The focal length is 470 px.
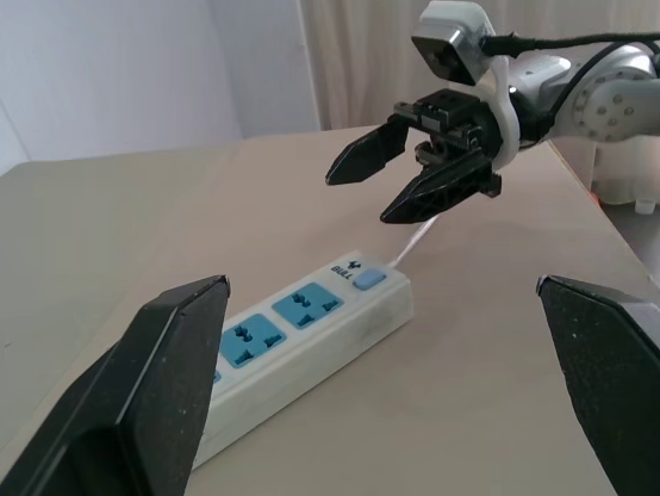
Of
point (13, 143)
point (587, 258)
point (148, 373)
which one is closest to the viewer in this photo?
point (148, 373)

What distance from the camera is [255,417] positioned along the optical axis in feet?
0.850

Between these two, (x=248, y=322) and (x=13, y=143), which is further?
(x=13, y=143)

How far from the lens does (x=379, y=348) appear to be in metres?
0.299

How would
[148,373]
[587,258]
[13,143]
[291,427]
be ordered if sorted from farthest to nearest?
[13,143] > [587,258] > [291,427] > [148,373]

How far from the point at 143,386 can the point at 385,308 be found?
245 millimetres

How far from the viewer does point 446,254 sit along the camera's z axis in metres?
0.378

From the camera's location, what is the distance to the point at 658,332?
0.069 m

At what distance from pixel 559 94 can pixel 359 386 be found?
0.241 metres

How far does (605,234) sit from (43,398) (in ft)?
1.430

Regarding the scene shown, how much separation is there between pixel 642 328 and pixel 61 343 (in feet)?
1.304

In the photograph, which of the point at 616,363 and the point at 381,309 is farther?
the point at 381,309

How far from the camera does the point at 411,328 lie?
311 millimetres

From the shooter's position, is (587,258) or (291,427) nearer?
(291,427)

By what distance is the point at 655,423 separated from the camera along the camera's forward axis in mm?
65

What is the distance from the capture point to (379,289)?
30.1 centimetres

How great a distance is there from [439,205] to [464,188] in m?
0.021

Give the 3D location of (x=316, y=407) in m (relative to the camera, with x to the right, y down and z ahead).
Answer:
(-0.008, 0.092, 0.267)

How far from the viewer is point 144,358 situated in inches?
2.61

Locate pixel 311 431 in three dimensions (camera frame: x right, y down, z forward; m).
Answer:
(-0.010, 0.100, 0.253)

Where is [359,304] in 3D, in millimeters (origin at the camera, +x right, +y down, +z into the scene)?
(18, 36, 292)

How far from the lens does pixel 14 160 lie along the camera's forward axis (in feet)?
2.596

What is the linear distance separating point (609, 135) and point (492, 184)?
91 mm
